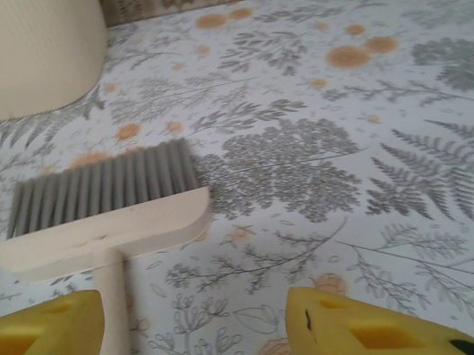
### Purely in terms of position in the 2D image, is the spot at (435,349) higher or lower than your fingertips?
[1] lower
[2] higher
[1] lower

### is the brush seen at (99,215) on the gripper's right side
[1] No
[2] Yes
[1] No

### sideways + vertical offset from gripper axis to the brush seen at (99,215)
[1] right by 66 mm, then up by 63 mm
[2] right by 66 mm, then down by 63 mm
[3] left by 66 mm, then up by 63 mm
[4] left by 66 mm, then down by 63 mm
[4] left by 66 mm, then down by 63 mm

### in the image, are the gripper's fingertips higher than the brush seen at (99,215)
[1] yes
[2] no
[2] no

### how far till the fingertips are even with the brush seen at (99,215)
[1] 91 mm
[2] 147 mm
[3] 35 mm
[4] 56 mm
[2] 147 mm

